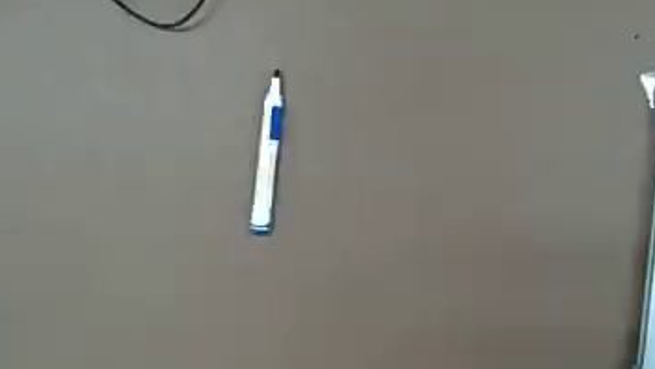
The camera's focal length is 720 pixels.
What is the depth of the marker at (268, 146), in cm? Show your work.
Real size ~ 13.7 cm
Opposite edges: (260, 234), (276, 69)
Size in pixels = sqrt((276 - 260)**2 + (234 - 69)**2) = 166 px
Distance from the camera = focal length * real size / size in pixels = 720 * 13.7 / 166 = 59.4 cm
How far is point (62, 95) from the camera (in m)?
0.603
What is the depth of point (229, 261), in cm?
61.2
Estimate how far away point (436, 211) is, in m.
0.607
